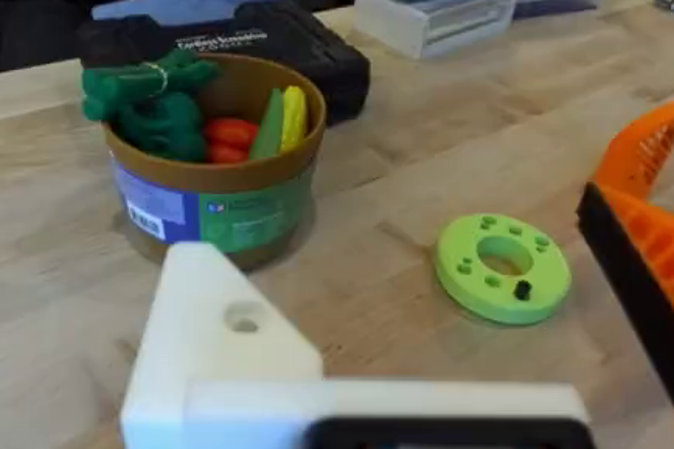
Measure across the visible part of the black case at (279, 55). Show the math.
Physical span ≈ 24.2 cm
Edge pixels: (119, 18), (368, 76)
Span in pixels = √((368 - 119)² + (76 - 18)²) = 256 px
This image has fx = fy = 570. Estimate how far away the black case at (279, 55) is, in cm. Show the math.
Depth = focal length · physical span / span in pixels = 570 · 24.2 / 256 = 53.9 cm
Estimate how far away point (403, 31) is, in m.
0.653
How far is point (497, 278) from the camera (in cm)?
36.6
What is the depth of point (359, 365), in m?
0.330
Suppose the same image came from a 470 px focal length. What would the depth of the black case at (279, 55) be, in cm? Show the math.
Depth = focal length · physical span / span in pixels = 470 · 24.2 / 256 = 44.4 cm
